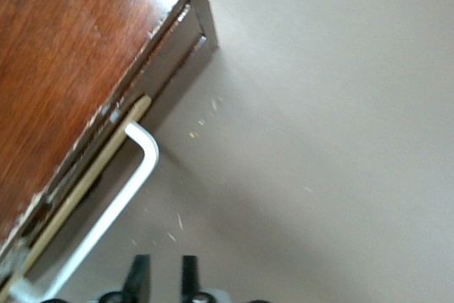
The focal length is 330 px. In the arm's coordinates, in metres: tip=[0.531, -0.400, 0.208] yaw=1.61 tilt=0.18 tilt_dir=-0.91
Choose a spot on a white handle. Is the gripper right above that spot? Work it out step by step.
White handle: at (23, 291)
Spot straight below the gripper: (203, 172)
Error right in the picture ~ -0.124 m
Error up in the picture ~ -0.055 m
Picture right, in the arm's axes = (cos(yaw), sin(yaw)) = (cos(1.61), sin(1.61)) = (-0.039, 0.999)
Picture up, in the arm's axes = (-sin(yaw), cos(yaw)) = (-0.999, -0.039)
Move = error right * picture right + error up * picture up = -0.124 * (-0.039, 0.999) + (-0.055) * (-0.999, -0.039) = (0.060, -0.122) m
Target = tip + move = (0.531, -0.400) + (0.060, -0.122) = (0.591, -0.522) m
Length of the move = sqrt(0.060**2 + (-0.122)**2) = 0.136 m
Lined up (within 0.02 m)? 0.136 >= 0.02, so no
